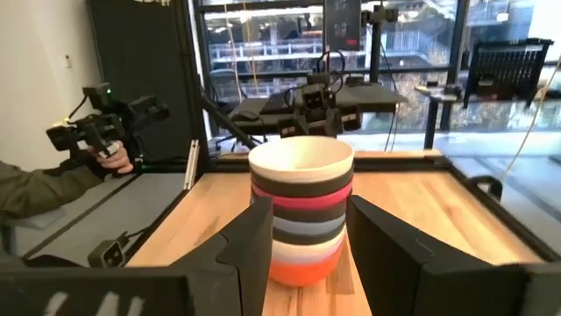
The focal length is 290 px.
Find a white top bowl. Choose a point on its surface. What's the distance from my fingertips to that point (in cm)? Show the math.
Where the fingertips would meet: at (314, 207), depth ≈ 10.9 cm
White top bowl: at (301, 159), depth ≈ 47.1 cm
Forward = object depth − fingertip depth = 47.1 − 10.9 = 36.2 cm
Right of the fingertips ≈ 1.4 cm
Down from the fingertips ≈ -1.7 cm
Total distance = √(forward² + right² + down²) = √(36.2² + 1.4² + (-1.7)²) = 36.3 cm
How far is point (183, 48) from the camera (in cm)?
77.3
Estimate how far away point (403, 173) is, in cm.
83.4
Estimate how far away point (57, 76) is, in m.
2.503
